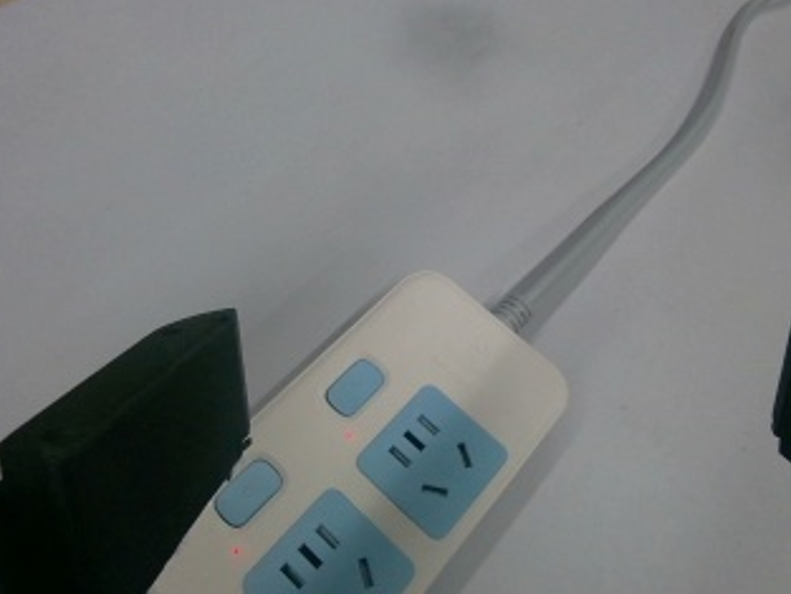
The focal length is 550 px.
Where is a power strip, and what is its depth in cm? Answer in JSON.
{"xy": [398, 436], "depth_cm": 16.7}
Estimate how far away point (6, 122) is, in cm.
23.2
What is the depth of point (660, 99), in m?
0.289
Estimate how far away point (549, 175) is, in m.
0.258
